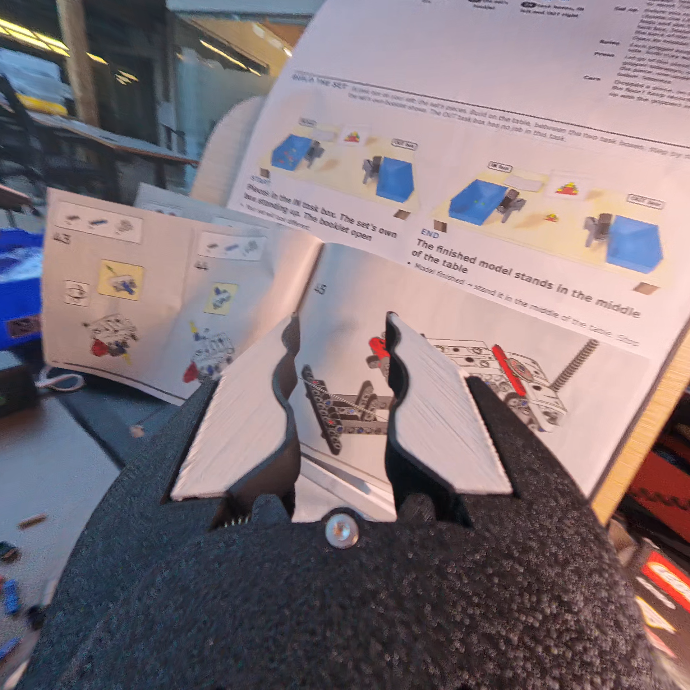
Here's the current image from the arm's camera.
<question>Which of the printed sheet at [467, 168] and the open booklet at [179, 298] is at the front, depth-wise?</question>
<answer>I'd say the printed sheet.</answer>
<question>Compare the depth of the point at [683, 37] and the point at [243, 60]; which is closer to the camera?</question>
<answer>Looks like the point at [683, 37].</answer>
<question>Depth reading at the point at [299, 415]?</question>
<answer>I'd say 19.0cm.</answer>
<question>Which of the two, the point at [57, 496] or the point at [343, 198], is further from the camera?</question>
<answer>The point at [57, 496] is further.</answer>
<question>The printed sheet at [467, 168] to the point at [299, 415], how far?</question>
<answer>~18.6cm</answer>
